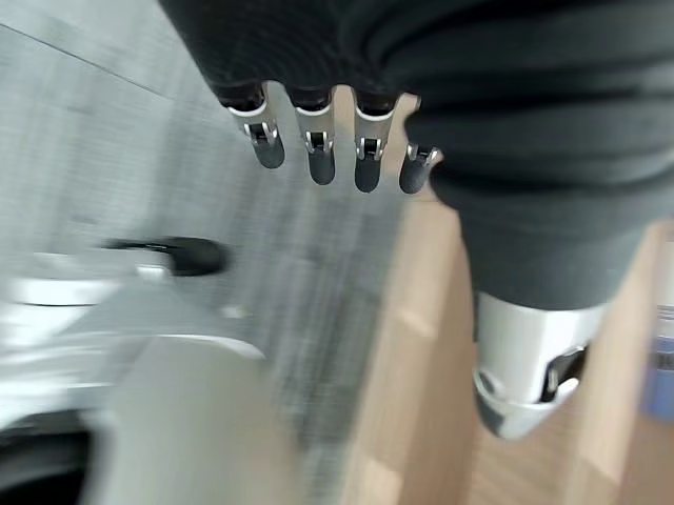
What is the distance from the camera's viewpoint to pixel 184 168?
0.578 metres

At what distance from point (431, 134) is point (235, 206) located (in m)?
0.604

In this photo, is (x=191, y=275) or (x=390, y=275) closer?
(x=191, y=275)

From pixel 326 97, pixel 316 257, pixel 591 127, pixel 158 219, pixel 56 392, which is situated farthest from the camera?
pixel 316 257

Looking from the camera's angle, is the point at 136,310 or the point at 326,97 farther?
the point at 136,310

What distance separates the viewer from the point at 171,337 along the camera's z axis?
22.3cm

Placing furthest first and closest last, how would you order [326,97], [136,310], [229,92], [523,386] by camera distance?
[136,310] → [326,97] → [229,92] → [523,386]

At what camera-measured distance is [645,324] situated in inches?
16.84

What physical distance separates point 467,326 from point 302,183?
1.700 ft

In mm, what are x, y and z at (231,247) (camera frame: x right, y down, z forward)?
(-215, -44, 624)

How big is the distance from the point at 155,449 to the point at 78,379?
7.5 cm

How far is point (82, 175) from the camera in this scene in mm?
519

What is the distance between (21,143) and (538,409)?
2.281 feet

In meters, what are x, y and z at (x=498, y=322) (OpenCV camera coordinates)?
(0.035, 0.012, 0.077)

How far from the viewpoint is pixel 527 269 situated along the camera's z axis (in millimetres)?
66

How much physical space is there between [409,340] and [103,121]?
0.696 m

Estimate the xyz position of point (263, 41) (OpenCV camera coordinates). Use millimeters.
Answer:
(-18, -50, 73)

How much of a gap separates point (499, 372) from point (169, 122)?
0.647 meters

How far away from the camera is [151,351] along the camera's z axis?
0.204m

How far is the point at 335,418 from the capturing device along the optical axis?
761 mm

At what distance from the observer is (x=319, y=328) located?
2.373ft

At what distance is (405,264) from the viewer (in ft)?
2.477

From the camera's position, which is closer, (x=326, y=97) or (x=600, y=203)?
(x=600, y=203)
